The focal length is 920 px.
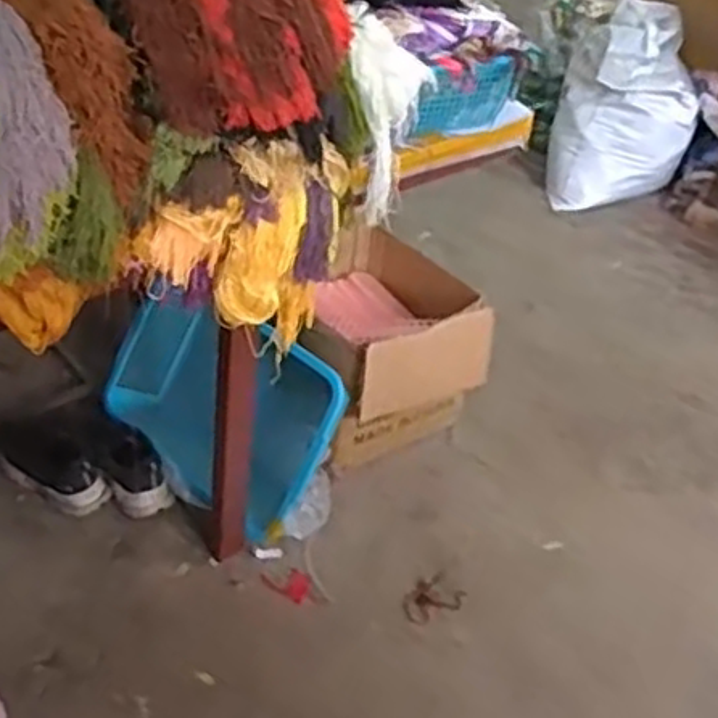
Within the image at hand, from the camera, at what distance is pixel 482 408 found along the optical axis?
1.883 m

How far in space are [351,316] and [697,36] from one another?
1.497 m

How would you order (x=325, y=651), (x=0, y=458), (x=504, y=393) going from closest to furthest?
(x=325, y=651), (x=0, y=458), (x=504, y=393)

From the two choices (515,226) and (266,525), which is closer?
(266,525)

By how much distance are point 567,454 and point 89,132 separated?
4.026 ft

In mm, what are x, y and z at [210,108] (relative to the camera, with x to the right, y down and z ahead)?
(-156, -263, 925)

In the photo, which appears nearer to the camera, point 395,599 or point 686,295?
point 395,599

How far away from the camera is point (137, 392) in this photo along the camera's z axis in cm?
169.3

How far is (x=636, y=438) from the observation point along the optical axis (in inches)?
74.48

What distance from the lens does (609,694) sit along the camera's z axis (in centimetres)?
139.6

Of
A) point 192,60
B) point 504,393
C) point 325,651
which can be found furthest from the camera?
point 504,393

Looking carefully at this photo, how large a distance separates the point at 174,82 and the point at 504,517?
3.324ft

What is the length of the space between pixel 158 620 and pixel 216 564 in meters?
0.141

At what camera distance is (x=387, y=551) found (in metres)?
1.551

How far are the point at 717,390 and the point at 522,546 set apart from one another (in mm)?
654

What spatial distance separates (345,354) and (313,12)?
61.1 centimetres

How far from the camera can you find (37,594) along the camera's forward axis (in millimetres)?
1382

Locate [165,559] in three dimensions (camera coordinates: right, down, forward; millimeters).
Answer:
(-313, 314, 1463)

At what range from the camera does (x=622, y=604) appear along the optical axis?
151.7 centimetres

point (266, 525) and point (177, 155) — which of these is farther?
point (266, 525)

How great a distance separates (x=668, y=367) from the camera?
204.9cm

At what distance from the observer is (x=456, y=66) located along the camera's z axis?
3.881 ft

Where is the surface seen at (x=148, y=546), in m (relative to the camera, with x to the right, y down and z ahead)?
(-0.343, 0.297, 1.475)
